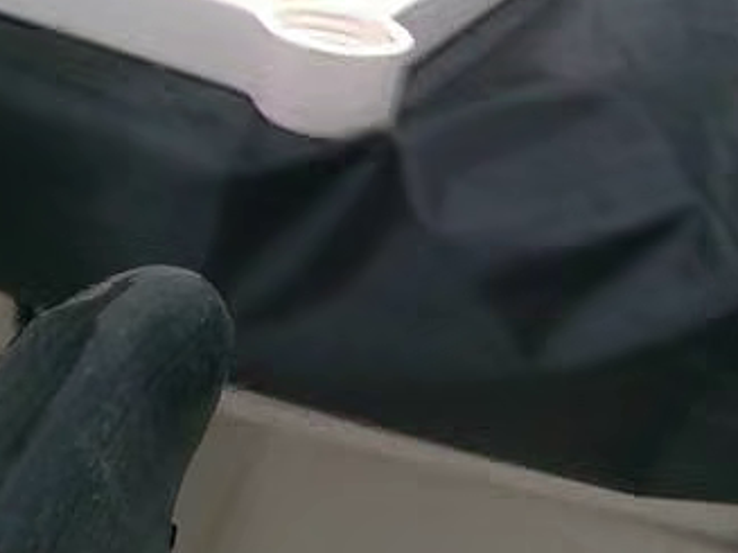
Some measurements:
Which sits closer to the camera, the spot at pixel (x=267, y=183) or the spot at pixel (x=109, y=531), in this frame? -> The spot at pixel (x=109, y=531) is the nearer one.
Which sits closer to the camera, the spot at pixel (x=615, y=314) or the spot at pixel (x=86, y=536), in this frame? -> The spot at pixel (x=86, y=536) is the nearer one.
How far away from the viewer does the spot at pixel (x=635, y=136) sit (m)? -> I'd estimate 0.307 m.
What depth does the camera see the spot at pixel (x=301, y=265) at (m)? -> Looks like 0.283 m.
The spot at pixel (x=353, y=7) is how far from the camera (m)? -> Approximately 0.303 m.
